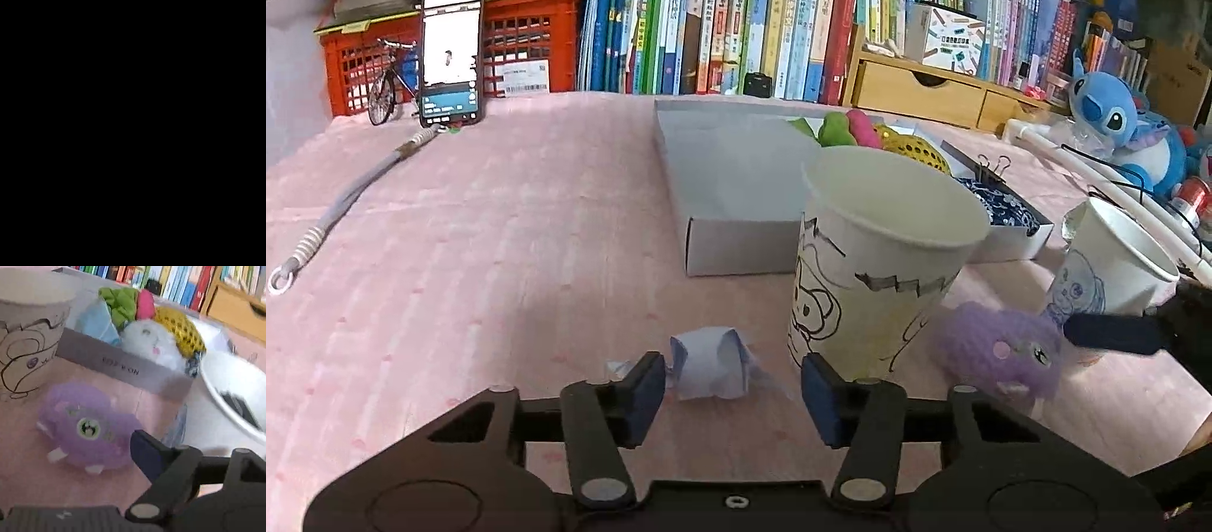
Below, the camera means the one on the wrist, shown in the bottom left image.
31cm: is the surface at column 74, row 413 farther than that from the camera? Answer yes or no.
no
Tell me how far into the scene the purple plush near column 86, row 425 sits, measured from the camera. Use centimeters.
17cm
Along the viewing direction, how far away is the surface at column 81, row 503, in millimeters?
163mm
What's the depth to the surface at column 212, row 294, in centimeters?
56cm
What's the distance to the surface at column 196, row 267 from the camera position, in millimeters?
570mm
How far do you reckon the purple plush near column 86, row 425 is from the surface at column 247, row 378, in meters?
0.12m
